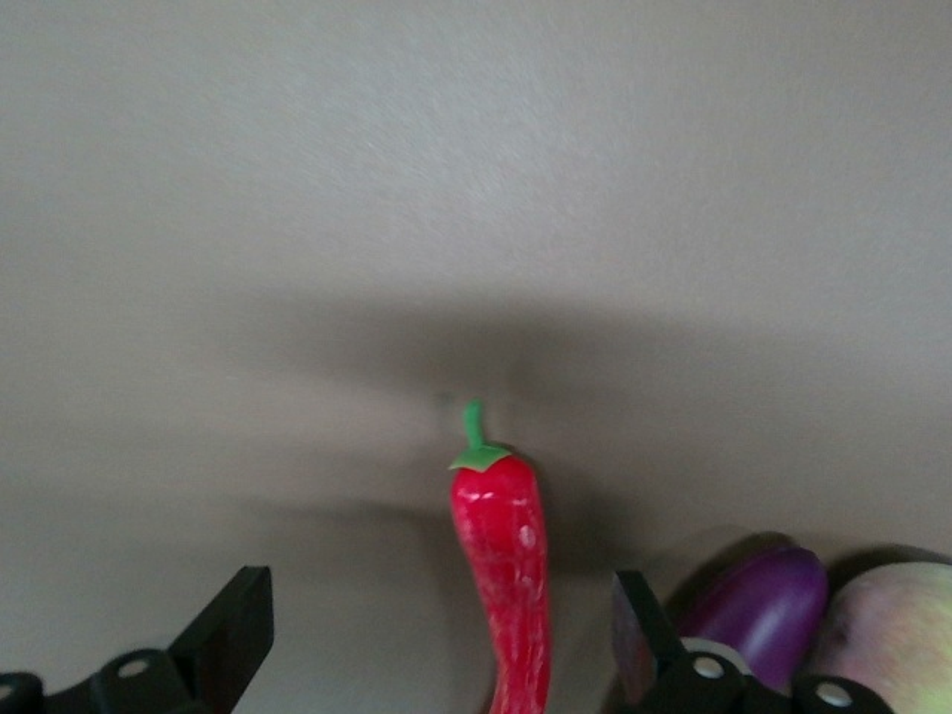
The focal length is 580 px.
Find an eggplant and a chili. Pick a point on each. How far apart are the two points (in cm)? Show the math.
Eggplant: at (760, 604), depth ≈ 20.1 cm
Chili: at (503, 573), depth ≈ 20.7 cm
Gap in the image plane ≈ 9.1 cm
Depth gap = 20.7 - 20.1 = 0.6 cm
Straight-line distance = √(gap in the image plane² + depth gap²) = √(9.1² + 0.6²) = 9.1 cm
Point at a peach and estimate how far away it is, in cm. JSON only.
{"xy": [893, 631], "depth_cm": 18.4}
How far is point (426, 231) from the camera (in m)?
0.203
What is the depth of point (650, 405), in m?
0.218
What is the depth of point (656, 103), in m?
0.193
